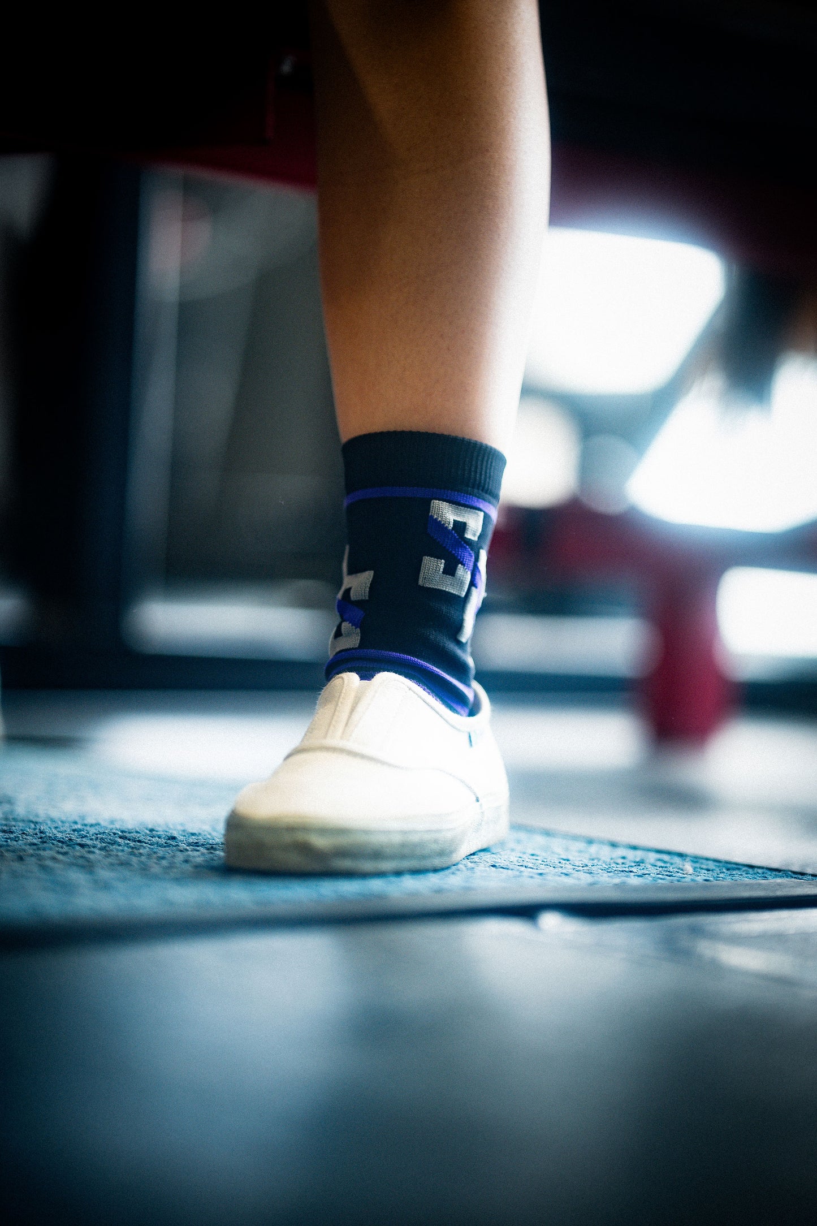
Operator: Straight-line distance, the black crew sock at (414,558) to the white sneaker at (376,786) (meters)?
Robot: roughly 0.157 m
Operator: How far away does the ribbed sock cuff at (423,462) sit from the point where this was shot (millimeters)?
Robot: roughly 1041 mm
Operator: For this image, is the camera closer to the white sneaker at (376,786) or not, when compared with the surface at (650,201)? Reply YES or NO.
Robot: YES
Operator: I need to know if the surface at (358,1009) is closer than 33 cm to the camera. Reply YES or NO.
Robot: NO
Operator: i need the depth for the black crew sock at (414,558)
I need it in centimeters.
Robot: roughly 104.0 cm
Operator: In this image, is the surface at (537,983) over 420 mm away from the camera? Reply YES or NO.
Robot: YES
